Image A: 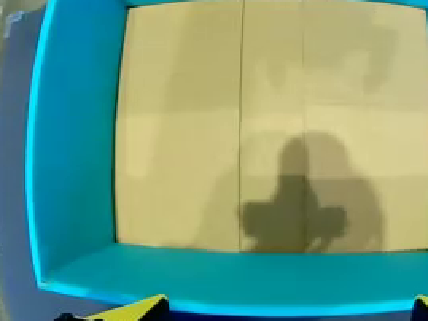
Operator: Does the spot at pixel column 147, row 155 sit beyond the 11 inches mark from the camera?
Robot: yep
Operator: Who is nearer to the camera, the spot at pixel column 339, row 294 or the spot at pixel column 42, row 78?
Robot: the spot at pixel column 339, row 294
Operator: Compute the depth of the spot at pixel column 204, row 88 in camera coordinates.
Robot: 14.0 inches
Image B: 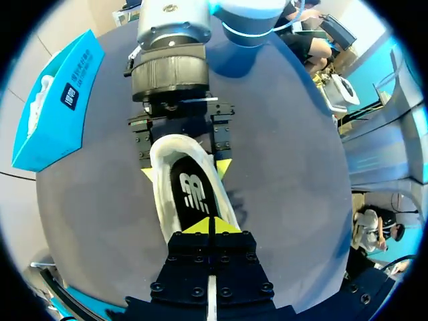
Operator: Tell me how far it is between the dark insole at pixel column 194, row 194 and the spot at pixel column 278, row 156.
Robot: 6.5 inches
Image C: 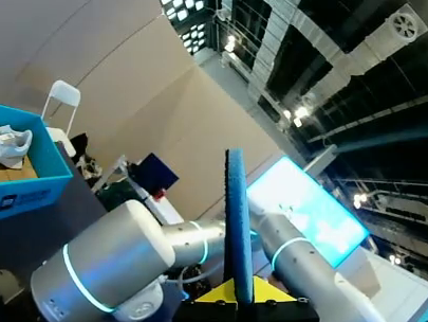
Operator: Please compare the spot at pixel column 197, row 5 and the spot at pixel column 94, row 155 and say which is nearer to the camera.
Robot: the spot at pixel column 94, row 155
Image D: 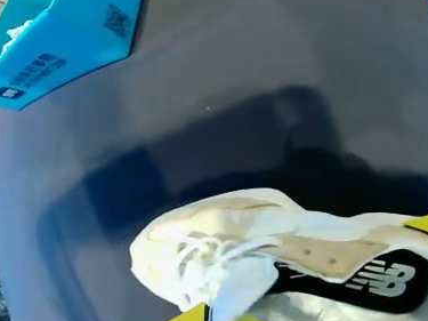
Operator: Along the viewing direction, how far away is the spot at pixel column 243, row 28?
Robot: 9.5 inches
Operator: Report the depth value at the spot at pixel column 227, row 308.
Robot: 3.7 inches
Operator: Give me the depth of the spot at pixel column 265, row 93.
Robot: 9.0 inches
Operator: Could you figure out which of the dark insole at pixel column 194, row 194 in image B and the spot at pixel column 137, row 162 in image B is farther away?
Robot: the spot at pixel column 137, row 162 in image B
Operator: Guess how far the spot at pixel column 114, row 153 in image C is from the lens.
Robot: 99.2 inches
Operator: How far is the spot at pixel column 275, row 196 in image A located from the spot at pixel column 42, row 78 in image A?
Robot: 9.7 inches
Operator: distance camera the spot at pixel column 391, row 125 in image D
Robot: 7.1 inches
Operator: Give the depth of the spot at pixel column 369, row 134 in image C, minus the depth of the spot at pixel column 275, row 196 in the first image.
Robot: 199.6 inches
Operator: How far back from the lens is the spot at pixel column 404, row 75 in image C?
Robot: 124.1 inches
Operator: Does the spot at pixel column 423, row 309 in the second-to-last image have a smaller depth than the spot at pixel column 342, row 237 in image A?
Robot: nope
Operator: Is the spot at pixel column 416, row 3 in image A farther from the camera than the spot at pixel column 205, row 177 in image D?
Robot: yep
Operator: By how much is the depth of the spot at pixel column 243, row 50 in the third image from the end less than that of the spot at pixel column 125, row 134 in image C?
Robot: 89.4 inches
